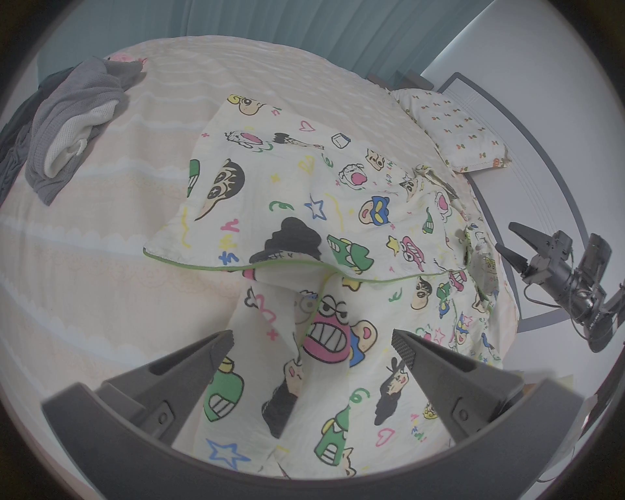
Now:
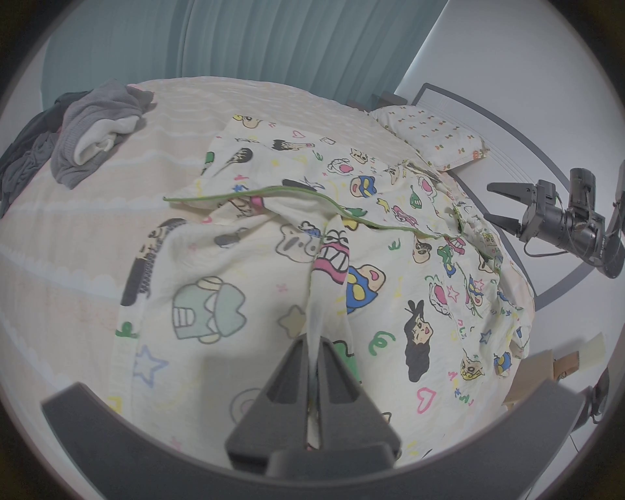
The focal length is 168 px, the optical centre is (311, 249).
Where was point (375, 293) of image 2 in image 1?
[363, 354]
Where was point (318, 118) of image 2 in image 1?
[334, 97]
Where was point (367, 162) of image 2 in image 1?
[382, 169]
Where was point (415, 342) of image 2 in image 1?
[389, 393]
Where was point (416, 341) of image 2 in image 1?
[390, 392]
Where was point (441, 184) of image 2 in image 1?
[457, 201]
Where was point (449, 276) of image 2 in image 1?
[441, 317]
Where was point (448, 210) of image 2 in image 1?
[459, 233]
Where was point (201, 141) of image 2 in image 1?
[185, 137]
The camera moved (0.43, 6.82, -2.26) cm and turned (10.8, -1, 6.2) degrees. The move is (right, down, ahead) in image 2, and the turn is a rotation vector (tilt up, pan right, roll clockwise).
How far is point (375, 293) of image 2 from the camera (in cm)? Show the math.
Same point in image 1: (363, 354)
Lens distortion: too large to triangulate
Depth ≈ 12.4 cm
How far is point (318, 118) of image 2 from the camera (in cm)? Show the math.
Same point in image 1: (334, 97)
Lens distortion: too large to triangulate
Depth ≈ 40.8 cm
